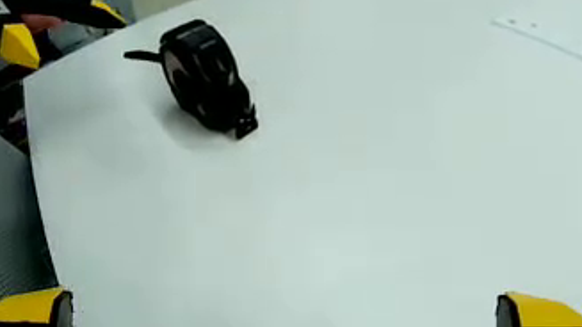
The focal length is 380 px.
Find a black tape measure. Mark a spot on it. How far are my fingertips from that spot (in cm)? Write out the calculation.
Where the fingertips would meet: pixel (298, 281), depth ~ 12.5 cm
Black tape measure: pixel (200, 68), depth ~ 31.4 cm
Forward = object depth - fingertip depth = 31.4 - 12.5 = 18.9 cm
Right of the fingertips ~ -7.8 cm
Down from the fingertips ~ -9.7 cm
Straight-line distance = sqrt(forward**2 + right**2 + down**2) = sqrt(18.9**2 + (-7.8)**2 + (-9.7)**2) = 22.6 cm
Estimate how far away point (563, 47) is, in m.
0.376
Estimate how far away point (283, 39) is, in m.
0.480
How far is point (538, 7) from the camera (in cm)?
48.0
